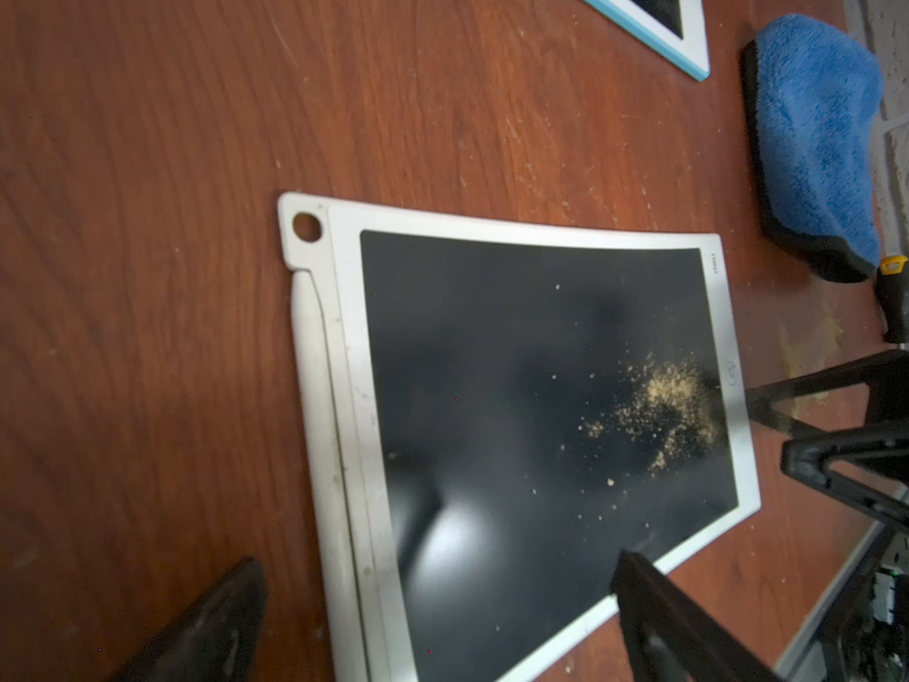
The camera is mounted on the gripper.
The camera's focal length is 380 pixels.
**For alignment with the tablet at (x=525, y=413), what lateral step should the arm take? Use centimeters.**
Right by 3.1 cm.

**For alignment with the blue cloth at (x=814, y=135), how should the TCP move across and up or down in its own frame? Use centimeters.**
Right by 26.9 cm, then up by 9.4 cm.

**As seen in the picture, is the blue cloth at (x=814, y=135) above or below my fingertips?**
Above.

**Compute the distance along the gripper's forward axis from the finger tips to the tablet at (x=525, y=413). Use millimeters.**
54 mm.

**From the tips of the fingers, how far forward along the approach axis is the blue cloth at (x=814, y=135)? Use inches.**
9.8 in.

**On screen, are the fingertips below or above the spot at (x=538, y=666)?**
Above.

